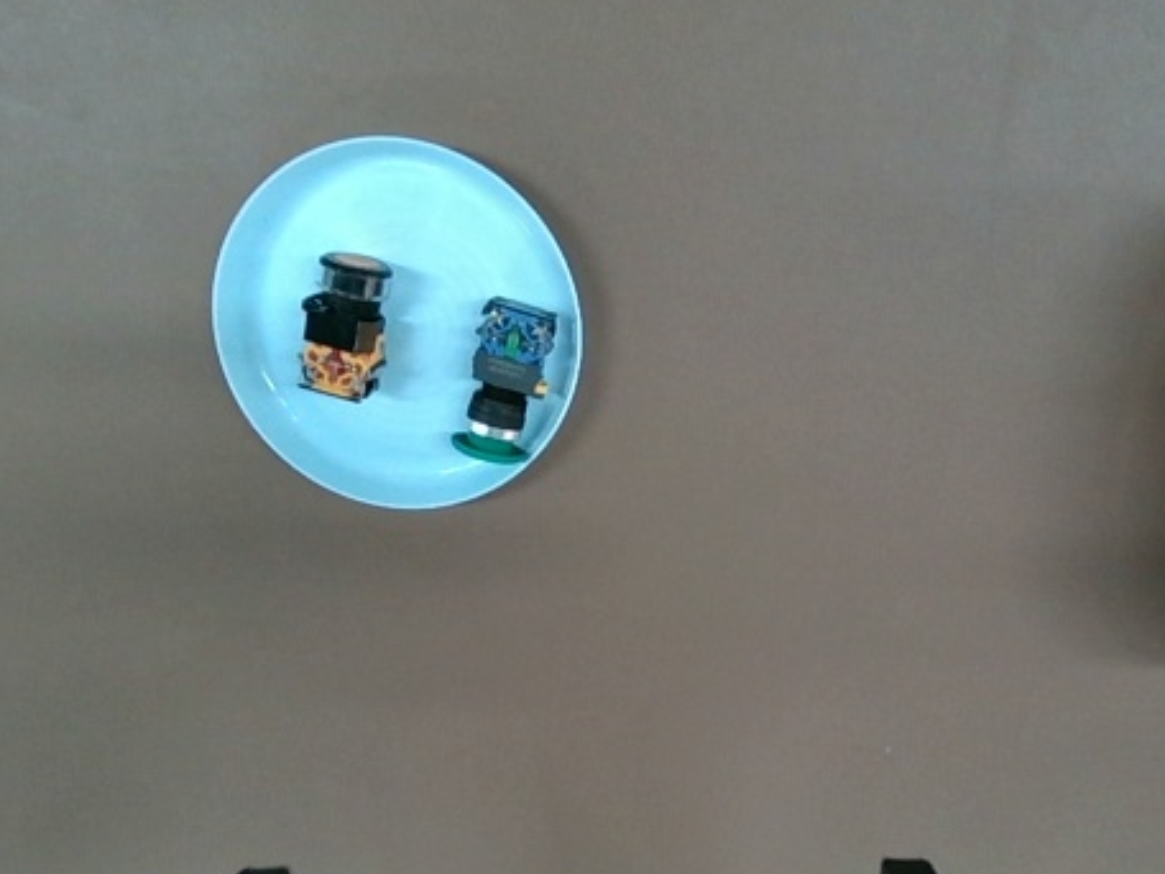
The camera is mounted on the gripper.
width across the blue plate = 7.2 inches.
